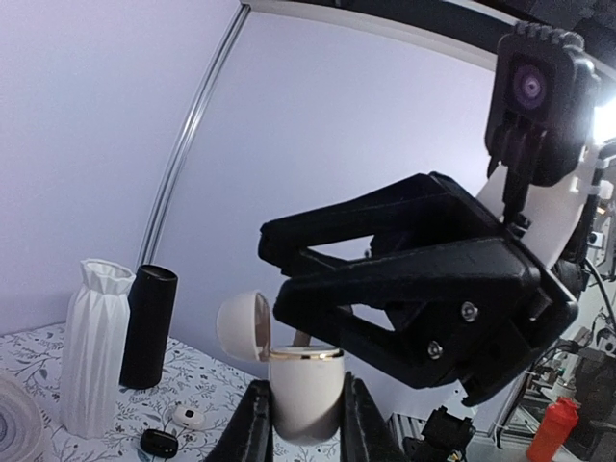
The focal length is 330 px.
**Which one's nearer, the black pod at (159, 443) or the plain white pod at (186, 416)?**
black pod

**farther from camera: the white ribbed vase at (94, 346) or the spot at (119, 210)?**
spot at (119, 210)

**How much distance separates the camera from the black cylinder at (147, 325)? Give it in cm.**
47.8

**Which is nearer to us in this shot, the white charging case at (306, 404) or the spot at (438, 58)?**
white charging case at (306, 404)

**Kindly provide the distance between the spot at (211, 19) and the plain white pod at (186, 416). Give it in cm.**
90.2

**Where along the depth axis is the spot at (211, 19), counting from the camera? Give it in cm.**
73.2

